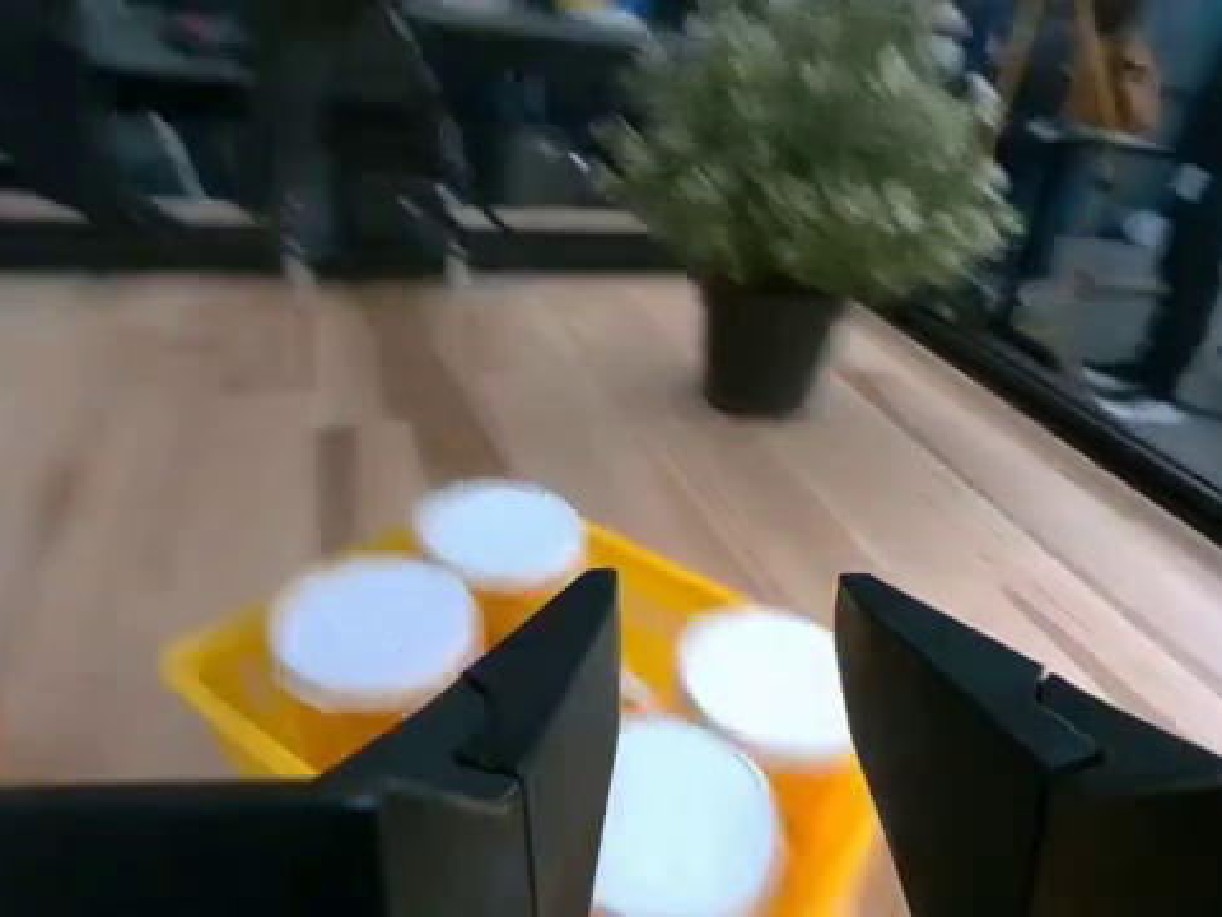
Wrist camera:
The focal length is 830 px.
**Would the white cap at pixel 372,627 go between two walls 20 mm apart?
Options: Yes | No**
No

